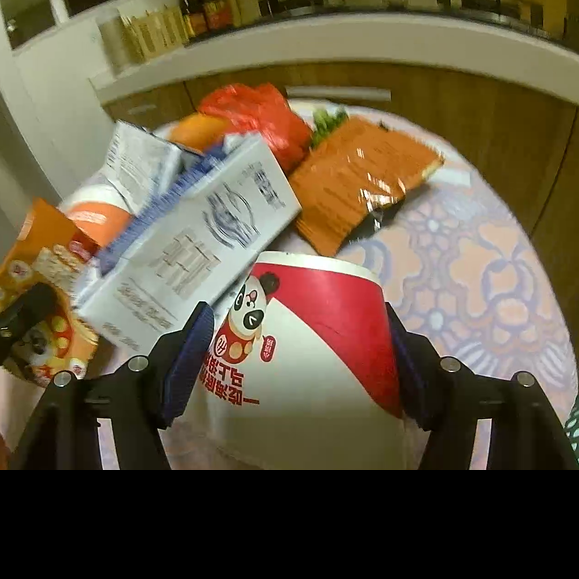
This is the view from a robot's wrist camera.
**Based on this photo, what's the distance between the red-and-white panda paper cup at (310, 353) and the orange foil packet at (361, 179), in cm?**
~11.7 cm

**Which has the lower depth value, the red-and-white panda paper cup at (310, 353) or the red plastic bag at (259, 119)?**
the red-and-white panda paper cup

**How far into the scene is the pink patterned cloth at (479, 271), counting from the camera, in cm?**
~13.6 cm

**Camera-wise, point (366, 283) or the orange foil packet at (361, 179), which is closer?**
point (366, 283)

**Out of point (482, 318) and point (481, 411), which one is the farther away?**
point (482, 318)

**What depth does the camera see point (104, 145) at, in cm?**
~66.4 cm

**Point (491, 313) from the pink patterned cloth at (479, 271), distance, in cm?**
~2.8 cm

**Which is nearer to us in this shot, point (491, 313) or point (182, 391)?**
point (182, 391)

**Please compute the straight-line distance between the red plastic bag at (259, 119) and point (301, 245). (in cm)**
~9.8 cm

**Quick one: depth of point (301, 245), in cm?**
~17.7 cm

